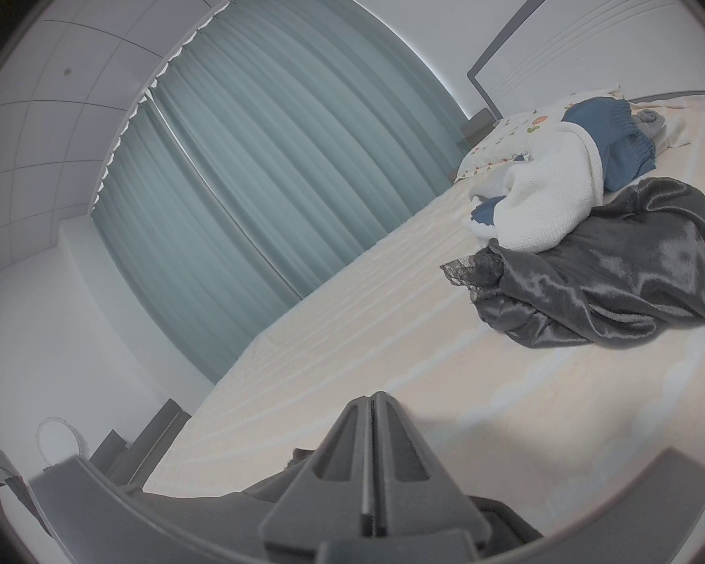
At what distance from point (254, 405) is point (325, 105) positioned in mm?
1548

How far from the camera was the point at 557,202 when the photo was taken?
4.82 inches

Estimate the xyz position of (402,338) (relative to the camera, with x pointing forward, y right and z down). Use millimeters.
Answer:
(262, 63, 72)

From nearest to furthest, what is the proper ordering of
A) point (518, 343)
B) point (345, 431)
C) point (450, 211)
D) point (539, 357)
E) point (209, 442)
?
1. point (345, 431)
2. point (539, 357)
3. point (518, 343)
4. point (209, 442)
5. point (450, 211)

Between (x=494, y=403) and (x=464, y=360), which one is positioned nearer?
(x=494, y=403)

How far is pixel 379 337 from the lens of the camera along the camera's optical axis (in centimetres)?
30.4

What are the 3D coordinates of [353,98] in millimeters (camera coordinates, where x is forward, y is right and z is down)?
(1093, -12, -1145)

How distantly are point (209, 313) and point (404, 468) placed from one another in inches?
82.62

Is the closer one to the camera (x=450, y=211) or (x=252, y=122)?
(x=450, y=211)

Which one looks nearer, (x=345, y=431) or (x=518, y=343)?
(x=345, y=431)

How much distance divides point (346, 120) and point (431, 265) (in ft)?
4.124

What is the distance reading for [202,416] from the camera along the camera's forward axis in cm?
65.1

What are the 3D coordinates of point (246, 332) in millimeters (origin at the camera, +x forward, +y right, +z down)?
(1717, -914, 431)

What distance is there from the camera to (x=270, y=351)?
731 millimetres

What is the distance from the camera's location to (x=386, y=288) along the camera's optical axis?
0.443 m

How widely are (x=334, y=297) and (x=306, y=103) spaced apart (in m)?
1.283

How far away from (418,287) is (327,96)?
56.11 inches

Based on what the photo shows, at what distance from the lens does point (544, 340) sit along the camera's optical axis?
11.6 cm

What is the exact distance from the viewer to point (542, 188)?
135mm

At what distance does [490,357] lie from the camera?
0.149 m

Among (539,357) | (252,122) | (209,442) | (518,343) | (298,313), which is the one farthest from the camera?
(252,122)

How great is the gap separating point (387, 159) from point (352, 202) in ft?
1.161

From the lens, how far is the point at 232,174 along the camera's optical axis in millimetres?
1295
